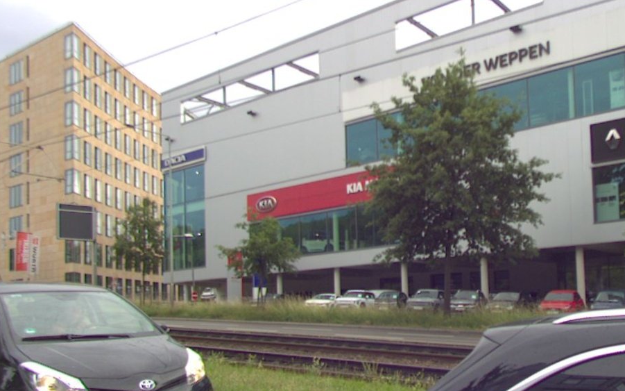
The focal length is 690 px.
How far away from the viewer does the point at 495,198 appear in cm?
2939

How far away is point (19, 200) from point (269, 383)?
79.3m

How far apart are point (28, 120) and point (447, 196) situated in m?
65.4

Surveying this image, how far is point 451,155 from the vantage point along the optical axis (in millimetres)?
27275

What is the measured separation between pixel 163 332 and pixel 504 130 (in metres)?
25.6

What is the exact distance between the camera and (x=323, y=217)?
49.2 meters

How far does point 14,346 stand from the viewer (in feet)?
18.7

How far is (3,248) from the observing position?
76.1 metres

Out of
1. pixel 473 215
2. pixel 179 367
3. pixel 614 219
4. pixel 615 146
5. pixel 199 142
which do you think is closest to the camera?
pixel 179 367

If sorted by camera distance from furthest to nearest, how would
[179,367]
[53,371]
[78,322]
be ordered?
[78,322] → [179,367] → [53,371]

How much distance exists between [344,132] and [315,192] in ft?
15.2

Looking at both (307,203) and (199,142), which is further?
(199,142)

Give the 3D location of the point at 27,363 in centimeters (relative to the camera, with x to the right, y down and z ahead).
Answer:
(-216, 125, 546)

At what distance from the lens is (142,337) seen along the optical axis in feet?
21.3

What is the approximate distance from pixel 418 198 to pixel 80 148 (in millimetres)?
55519

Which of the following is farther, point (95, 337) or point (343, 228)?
point (343, 228)

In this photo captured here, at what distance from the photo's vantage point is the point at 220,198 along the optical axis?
57774 millimetres

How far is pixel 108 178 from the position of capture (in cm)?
8293

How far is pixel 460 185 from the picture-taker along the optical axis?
1094 inches

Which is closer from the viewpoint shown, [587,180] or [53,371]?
[53,371]

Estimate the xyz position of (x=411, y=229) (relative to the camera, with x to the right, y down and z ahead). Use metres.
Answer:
(4.32, 1.42, 29.82)

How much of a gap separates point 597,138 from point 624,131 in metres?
1.41

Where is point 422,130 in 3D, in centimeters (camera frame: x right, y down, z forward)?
(453, -259, 2848)
